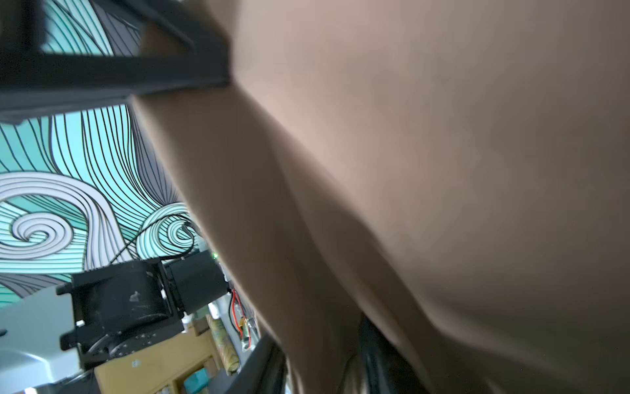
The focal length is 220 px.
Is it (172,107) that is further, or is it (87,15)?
(87,15)

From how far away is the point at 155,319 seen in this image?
24.0 centimetres

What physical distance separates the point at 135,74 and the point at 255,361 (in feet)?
0.29

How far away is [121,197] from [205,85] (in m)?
0.51

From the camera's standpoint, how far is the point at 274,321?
7.7 centimetres

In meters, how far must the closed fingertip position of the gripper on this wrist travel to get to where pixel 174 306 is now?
0.25

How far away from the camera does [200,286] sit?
276 mm

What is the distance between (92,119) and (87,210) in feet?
0.54

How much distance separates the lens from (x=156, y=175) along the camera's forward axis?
0.45 meters

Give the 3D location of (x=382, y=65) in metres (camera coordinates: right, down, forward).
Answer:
(0.013, -0.025, 0.046)

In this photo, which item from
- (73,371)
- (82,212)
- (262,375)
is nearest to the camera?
(262,375)

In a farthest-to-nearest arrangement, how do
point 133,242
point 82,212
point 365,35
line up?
point 133,242, point 82,212, point 365,35

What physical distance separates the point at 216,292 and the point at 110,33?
37.5 cm

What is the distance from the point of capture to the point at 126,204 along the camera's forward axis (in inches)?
17.43

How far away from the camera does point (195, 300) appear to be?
0.27 metres

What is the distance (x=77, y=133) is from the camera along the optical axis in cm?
35.6

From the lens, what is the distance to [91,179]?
15.59 inches

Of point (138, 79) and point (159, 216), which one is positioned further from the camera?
point (159, 216)

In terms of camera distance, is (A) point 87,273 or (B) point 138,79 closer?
(B) point 138,79

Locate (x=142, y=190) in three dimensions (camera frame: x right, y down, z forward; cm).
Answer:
(-35.8, -1.0, 44.9)

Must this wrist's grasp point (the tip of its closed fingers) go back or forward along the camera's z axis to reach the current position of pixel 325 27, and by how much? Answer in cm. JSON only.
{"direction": "back", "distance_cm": 4.7}

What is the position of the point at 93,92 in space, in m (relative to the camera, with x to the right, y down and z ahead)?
(-0.063, -0.027, 0.062)

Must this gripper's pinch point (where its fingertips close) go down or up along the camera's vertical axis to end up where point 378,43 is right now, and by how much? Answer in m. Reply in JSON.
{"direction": "up", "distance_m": 0.080}

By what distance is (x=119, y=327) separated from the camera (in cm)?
21.6

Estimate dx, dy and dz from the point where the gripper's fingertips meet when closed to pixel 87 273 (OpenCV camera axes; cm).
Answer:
(-24.4, 2.6, 13.7)

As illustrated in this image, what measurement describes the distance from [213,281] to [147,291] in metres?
0.07

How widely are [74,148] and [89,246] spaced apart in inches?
7.23
